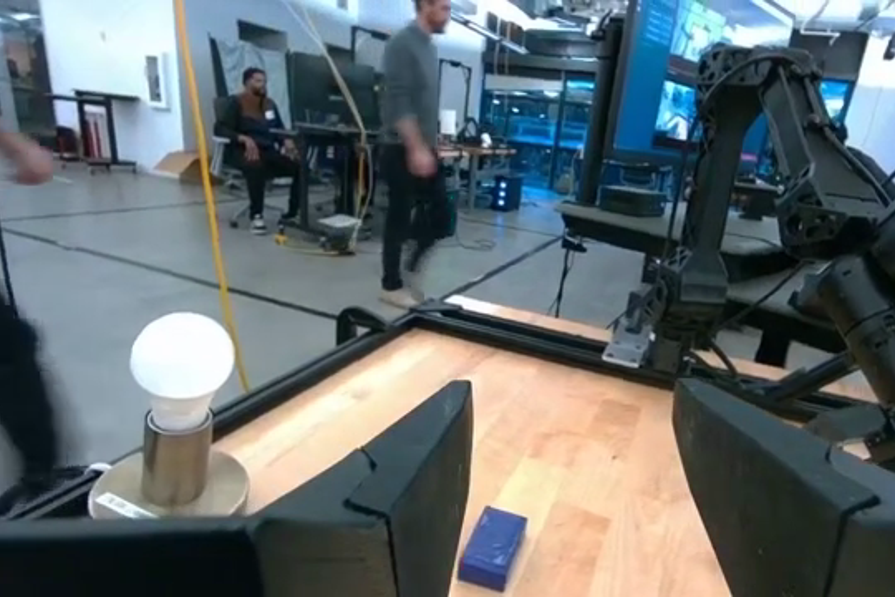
The lateral and vertical move bringing the gripper in line with the blue block at column 489, row 556 is 1.3 inches left and 9.3 inches down.
Along where the gripper points, the separation between its tips and the blue block at column 489, row 556 is 7.6 inches.
Horizontally, the bulb at column 183, row 345 is offset from the gripper to the left.
